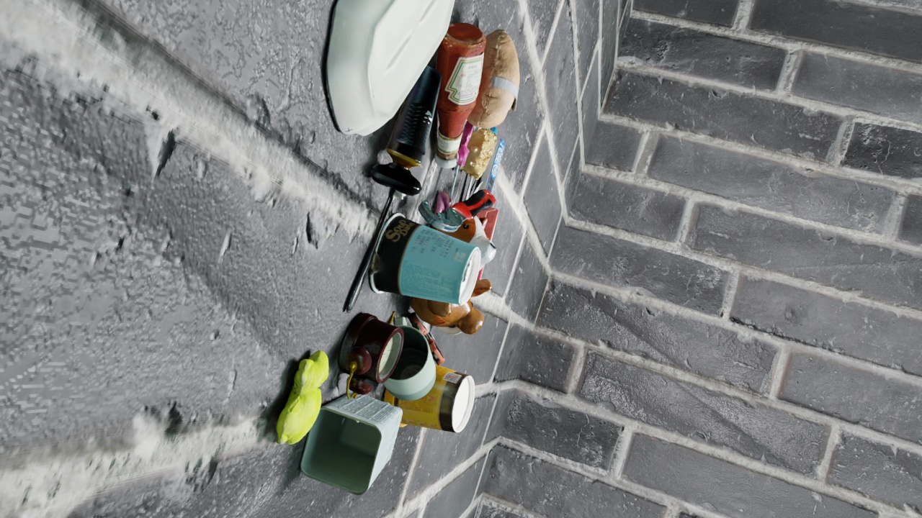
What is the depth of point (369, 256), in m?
0.806
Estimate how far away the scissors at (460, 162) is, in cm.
99.7
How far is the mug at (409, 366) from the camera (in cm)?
97.2
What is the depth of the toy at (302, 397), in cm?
71.8
